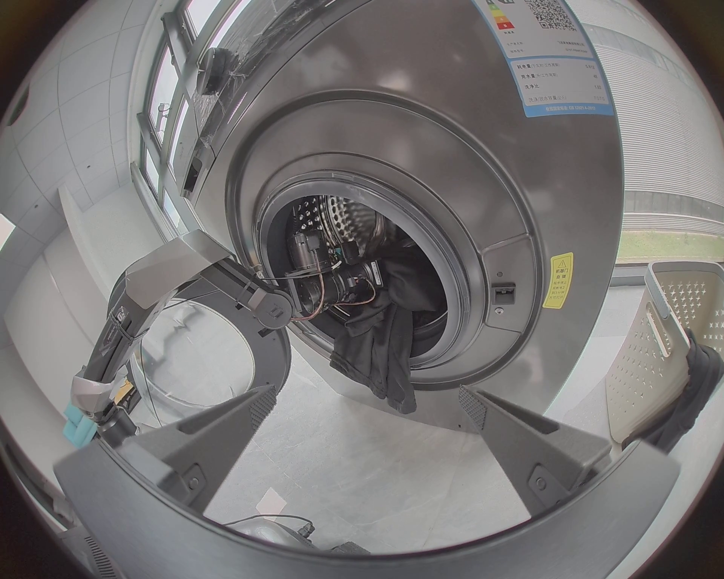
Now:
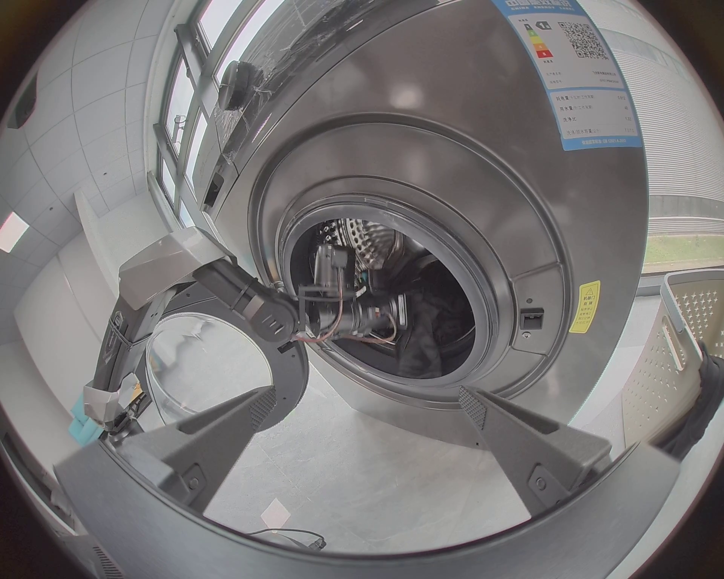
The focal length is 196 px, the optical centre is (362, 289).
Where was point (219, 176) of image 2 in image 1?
[197, 160]
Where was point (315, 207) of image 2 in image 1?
[288, 185]
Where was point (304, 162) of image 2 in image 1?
[277, 141]
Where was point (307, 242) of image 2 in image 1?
[283, 221]
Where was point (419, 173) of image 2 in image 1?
[388, 147]
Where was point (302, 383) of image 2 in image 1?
[284, 368]
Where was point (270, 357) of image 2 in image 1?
[252, 343]
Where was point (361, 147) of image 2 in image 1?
[330, 125]
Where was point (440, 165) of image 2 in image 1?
[405, 139]
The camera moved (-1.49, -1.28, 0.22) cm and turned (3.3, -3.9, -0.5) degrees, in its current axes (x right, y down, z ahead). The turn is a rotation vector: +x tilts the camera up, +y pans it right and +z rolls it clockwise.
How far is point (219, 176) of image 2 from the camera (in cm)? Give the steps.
In image 1: (197, 160)
Lens distortion: too large to triangulate
Depth by eye ≈ 22.9 cm
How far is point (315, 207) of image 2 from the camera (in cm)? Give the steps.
In image 1: (288, 185)
Lens distortion: too large to triangulate
Depth by eye ≈ 19.4 cm
